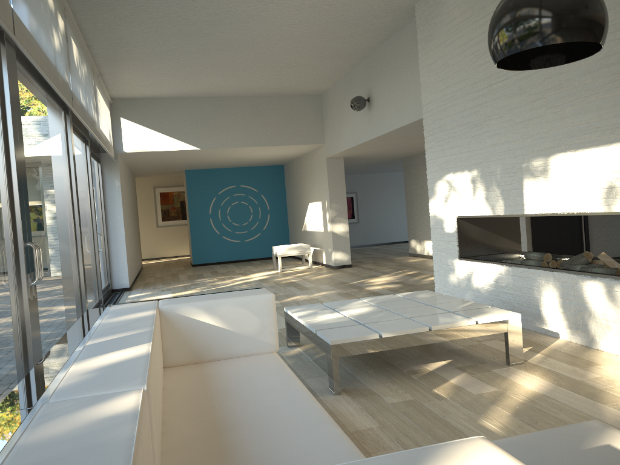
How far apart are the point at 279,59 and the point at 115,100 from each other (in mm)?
3057

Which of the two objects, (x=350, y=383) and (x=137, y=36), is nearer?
(x=350, y=383)

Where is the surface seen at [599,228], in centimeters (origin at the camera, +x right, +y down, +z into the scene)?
(409, 4, 759)

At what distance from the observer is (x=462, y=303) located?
12.3 feet

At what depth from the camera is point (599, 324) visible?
3.43m

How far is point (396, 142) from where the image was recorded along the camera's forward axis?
791 centimetres

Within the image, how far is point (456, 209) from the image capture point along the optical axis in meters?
5.00

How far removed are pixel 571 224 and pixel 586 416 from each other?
568cm

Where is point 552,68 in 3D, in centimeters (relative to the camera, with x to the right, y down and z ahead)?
(165, -107, 365)

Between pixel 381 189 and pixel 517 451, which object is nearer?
pixel 517 451

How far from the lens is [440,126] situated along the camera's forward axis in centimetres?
516

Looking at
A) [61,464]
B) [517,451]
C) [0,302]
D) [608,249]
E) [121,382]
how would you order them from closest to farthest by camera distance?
[61,464]
[121,382]
[517,451]
[0,302]
[608,249]

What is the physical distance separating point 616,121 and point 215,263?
10.0 meters

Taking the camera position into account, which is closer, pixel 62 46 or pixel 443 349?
pixel 443 349

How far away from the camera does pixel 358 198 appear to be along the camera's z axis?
47.0ft

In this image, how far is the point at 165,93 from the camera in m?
8.39

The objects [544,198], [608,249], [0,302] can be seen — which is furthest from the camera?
[608,249]

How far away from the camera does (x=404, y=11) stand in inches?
222

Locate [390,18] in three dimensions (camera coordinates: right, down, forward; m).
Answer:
(0.88, -2.24, 5.81)

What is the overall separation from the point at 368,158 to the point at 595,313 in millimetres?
6995

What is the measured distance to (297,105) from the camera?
9239 mm

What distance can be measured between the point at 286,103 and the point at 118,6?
14.6ft

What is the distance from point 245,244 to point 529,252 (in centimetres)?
867
